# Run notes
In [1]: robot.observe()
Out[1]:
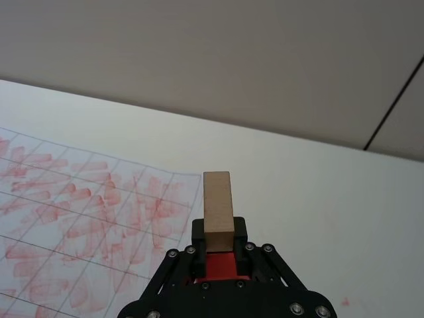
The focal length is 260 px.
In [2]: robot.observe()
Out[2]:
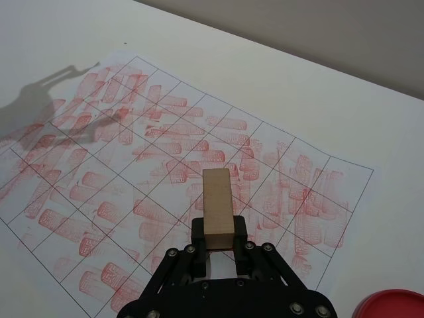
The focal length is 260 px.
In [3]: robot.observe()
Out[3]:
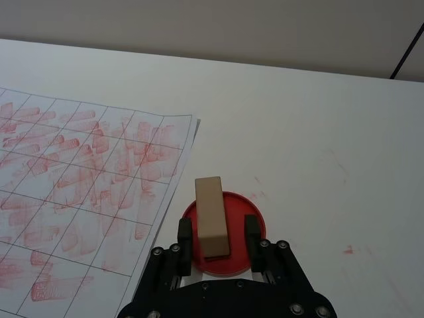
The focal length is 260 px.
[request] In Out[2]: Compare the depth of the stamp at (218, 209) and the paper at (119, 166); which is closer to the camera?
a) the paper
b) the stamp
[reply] b
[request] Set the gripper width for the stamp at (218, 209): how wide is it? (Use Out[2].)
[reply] 19 millimeters.
